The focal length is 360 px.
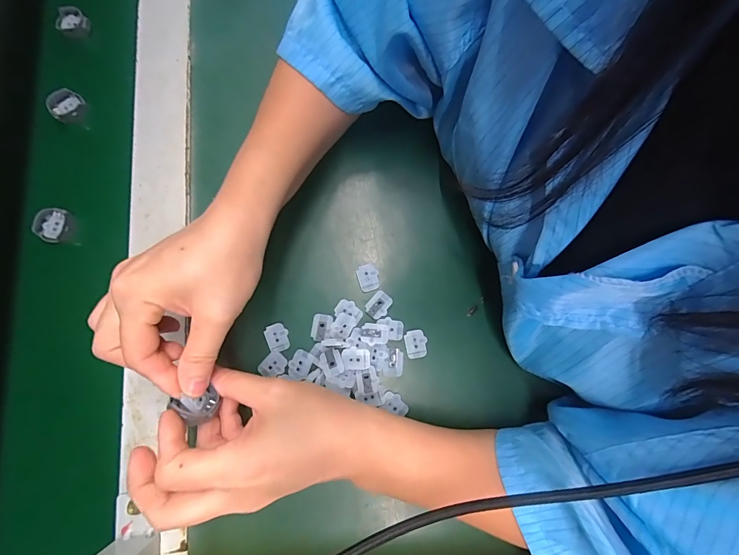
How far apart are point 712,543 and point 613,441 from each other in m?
0.049

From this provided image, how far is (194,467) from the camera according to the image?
18.5 centimetres

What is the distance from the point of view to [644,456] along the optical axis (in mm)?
177

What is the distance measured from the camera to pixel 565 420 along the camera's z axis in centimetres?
22.5

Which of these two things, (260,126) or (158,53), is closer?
(260,126)

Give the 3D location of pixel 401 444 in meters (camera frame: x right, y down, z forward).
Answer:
(0.020, 0.101, 0.218)

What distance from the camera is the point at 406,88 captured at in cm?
26.9

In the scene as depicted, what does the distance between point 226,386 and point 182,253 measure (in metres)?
0.088

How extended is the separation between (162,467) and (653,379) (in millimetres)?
267

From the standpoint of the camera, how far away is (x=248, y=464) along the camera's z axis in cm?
18.9

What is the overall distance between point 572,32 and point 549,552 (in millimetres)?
270

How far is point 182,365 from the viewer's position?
0.696 feet

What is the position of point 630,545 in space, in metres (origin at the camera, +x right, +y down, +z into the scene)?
(0.131, 0.134, 0.180)

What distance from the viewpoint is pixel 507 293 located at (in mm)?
263

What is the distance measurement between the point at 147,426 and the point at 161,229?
0.512 ft

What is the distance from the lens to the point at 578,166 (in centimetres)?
18.2

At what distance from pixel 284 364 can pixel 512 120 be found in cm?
22.7

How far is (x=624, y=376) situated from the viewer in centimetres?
20.9

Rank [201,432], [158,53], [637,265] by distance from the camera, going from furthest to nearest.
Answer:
1. [158,53]
2. [201,432]
3. [637,265]

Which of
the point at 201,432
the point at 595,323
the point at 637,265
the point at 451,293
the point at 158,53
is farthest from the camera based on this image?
the point at 158,53

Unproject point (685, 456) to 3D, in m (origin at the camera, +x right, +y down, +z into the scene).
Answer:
(0.146, 0.083, 0.166)

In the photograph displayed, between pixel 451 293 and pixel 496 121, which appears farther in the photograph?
pixel 451 293

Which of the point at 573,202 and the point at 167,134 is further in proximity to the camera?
the point at 167,134
